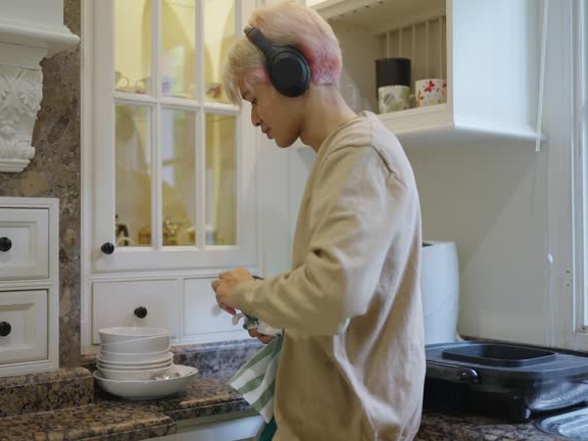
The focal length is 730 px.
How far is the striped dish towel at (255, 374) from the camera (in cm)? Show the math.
Endpoints: (277, 335), (266, 423)
Actual span ≈ 15.1 cm
Span in pixels = √((277 − 266)² + (423 − 335)²) = 89 px
Depth = focal length × actual span / span in pixels = 730 × 15.1 / 89 = 123.9 cm
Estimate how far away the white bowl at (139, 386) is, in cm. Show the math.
Endpoints: (95, 380), (197, 373)
Actual span ≈ 26.5 cm
Span in pixels = √((197 − 95)² + (380 − 373)²) = 102 px
Depth = focal length × actual span / span in pixels = 730 × 26.5 / 102 = 189.7 cm
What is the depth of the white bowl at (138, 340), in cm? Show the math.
Endpoints: (100, 340), (170, 340)
Actual span ≈ 18.6 cm
Span in pixels = 170 − 100 = 70 px
Depth = focal length × actual span / span in pixels = 730 × 18.6 / 70 = 194.0 cm
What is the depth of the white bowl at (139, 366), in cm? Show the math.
Endpoints: (97, 366), (171, 365)
Actual span ≈ 19.5 cm
Span in pixels = √((171 − 97)² + (366 − 365)²) = 74 px
Depth = focal length × actual span / span in pixels = 730 × 19.5 / 74 = 192.4 cm
